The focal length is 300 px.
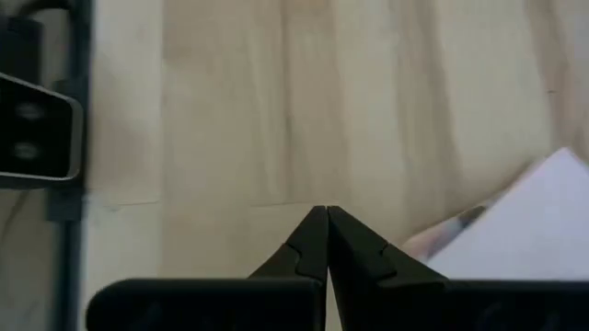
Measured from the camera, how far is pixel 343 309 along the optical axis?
0.081 metres

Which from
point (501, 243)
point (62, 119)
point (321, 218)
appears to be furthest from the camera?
point (62, 119)

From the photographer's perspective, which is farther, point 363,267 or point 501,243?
point 501,243

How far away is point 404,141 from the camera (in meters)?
0.131

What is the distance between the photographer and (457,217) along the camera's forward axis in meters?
0.123

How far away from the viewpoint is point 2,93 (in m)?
0.121

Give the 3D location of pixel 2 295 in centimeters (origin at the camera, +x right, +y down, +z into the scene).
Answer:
(-14.9, 6.5, 15.0)

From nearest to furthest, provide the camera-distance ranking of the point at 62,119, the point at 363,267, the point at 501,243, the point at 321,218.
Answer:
the point at 363,267 → the point at 321,218 → the point at 501,243 → the point at 62,119

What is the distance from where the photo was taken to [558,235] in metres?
0.116

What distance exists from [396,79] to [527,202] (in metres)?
0.074

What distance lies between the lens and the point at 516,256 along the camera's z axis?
117 mm

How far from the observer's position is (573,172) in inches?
4.65

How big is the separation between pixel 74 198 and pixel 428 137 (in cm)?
17.5

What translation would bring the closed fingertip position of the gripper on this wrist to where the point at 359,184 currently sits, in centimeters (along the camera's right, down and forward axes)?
(1.7, -1.1, 2.2)

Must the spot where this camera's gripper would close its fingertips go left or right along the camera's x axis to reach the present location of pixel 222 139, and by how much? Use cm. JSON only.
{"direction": "left", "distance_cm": 4.6}

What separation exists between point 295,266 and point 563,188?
0.397 ft

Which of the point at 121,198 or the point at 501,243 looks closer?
the point at 501,243

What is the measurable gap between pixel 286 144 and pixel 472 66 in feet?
0.293

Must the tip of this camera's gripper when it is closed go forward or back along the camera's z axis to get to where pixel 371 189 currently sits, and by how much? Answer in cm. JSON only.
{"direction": "forward", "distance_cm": 2.1}

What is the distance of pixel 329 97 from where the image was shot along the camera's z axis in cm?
13.9

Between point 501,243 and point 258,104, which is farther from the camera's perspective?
point 258,104

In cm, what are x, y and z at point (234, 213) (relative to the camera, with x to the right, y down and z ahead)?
(-2.9, 2.2, 13.8)

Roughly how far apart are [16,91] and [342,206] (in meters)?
0.147

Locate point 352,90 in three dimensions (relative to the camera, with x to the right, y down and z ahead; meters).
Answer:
(0.026, -0.035, 0.137)

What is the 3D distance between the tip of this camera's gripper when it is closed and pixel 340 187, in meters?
0.027

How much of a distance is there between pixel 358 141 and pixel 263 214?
0.178ft

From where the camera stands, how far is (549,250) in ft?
0.380
